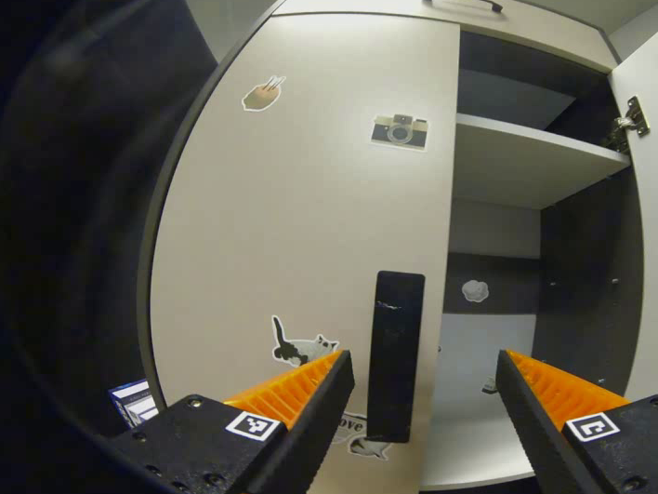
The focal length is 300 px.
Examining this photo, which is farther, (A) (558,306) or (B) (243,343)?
(A) (558,306)

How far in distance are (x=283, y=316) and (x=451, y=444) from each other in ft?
1.13

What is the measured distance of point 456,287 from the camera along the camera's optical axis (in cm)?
48.9

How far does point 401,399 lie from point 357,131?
229 millimetres

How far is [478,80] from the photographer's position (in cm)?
33.7

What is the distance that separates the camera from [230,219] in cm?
23.4

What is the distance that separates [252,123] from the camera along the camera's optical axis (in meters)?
0.24

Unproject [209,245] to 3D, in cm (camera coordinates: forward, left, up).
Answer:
(23.4, 10.1, 0.0)

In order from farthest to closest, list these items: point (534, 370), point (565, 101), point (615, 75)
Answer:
point (565, 101) > point (615, 75) > point (534, 370)

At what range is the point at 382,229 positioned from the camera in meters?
0.21

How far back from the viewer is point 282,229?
0.23m

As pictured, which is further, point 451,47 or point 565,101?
point 565,101

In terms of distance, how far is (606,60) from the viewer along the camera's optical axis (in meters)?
0.19

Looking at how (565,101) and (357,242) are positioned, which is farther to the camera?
(565,101)

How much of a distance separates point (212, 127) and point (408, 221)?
0.685ft

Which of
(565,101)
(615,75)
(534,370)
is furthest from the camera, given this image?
(565,101)

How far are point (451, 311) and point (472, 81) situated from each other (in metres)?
0.45

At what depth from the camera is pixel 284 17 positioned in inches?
10.70

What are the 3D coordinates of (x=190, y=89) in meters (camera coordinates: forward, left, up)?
(0.736, 0.479, 0.507)

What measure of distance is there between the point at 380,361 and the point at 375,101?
0.23m

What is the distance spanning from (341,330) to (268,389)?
0.334ft

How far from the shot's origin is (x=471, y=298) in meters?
0.48

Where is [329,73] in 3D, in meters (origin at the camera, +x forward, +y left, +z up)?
(0.242, 0.013, 0.184)
